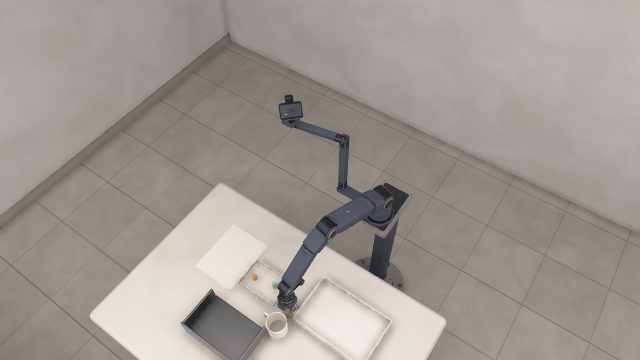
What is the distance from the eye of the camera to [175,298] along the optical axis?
2.20m

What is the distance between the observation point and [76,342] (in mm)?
2828

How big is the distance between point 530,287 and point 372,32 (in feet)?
6.42

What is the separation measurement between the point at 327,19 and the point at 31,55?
192.8 cm

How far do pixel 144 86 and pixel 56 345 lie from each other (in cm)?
195.6

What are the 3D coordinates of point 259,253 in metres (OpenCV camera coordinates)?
(-0.290, 0.352, 2.322)

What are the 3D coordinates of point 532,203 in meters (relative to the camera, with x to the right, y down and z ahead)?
(1.467, 0.162, 3.347)

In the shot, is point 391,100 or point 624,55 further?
point 391,100

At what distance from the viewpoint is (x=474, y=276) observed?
3.04 meters

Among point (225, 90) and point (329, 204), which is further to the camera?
point (225, 90)

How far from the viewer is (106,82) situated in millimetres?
3461

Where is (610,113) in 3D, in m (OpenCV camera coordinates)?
(1.634, -0.374, 2.727)

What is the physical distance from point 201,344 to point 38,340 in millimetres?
1391

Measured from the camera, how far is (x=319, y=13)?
351.5cm

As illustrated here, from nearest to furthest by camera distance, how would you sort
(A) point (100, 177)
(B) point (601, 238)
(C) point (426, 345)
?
(C) point (426, 345)
(B) point (601, 238)
(A) point (100, 177)

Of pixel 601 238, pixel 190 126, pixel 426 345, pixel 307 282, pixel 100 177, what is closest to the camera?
pixel 426 345

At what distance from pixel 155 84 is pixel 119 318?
2.25 metres

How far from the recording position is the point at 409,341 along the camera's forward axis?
2.07 m

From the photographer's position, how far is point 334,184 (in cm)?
346.2

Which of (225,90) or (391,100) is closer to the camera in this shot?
(391,100)

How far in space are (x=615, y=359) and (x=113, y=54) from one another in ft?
12.15

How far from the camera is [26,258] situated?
315.0 centimetres

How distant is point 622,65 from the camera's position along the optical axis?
2.50 metres
